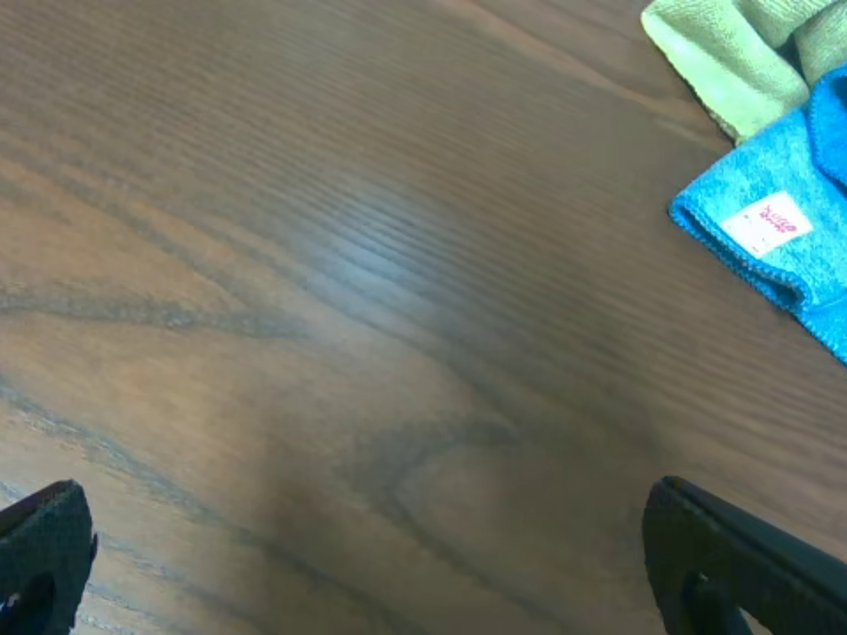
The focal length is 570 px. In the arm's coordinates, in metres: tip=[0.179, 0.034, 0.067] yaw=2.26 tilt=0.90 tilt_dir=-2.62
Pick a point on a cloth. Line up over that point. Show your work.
Cloth: pixel (722, 37)
Spot straight below the gripper: (299, 552)
Error right in the picture ~ 0.193 m
Error up in the picture ~ 0.237 m
Picture right, in the arm's axes = (cos(yaw), sin(yaw)) = (cos(2.26), sin(2.26)) = (-0.636, 0.772)
Picture up, in the arm's axes = (-sin(yaw), cos(yaw)) = (-0.772, -0.636)
Move = error right * picture right + error up * picture up = 0.193 * (-0.636, 0.772) + 0.237 * (-0.772, -0.636) = (-0.306, -0.002) m
Target = tip + move = (0.179, 0.034) + (-0.306, -0.002) = (-0.127, 0.032) m
Distance to move = sqrt((-0.306)**2 + (-0.002)**2) = 0.306 m
Already lined up (within 0.02 m)? 0.306 >= 0.02, so no
